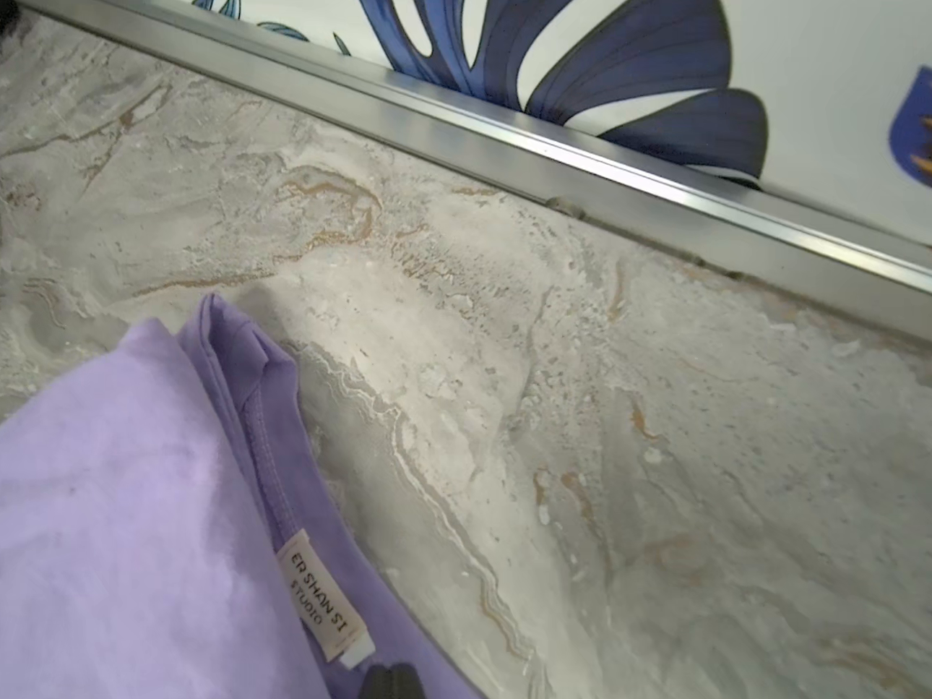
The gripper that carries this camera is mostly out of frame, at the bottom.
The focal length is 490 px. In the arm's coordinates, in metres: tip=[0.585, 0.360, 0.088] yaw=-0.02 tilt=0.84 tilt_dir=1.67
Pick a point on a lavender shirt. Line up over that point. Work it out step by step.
Lavender shirt: at (39, 674)
Going straight down, the gripper lands at: (426, 664)
Error right in the picture ≈ -0.107 m
Error up in the picture ≈ -0.002 m
Picture right, in the arm's axes = (cos(yaw), sin(yaw)) = (cos(-0.02), sin(-0.02)) = (1.000, -0.020)
Picture up, in the arm's axes = (-sin(yaw), cos(yaw)) = (0.020, 1.000)
Move = error right × picture right + error up × picture up = -0.107 × (1.000, -0.020) + (-0.002) × (0.020, 1.000) = (-0.107, 0.000) m
New position = tip + move = (0.585, 0.360) + (-0.107, 0.000) = (0.478, 0.360) m
Length of the move = √((-0.107)² + 0.000²) = 0.107 m
Already lined up (within 0.02 m)? 0.107 ≥ 0.02, so no
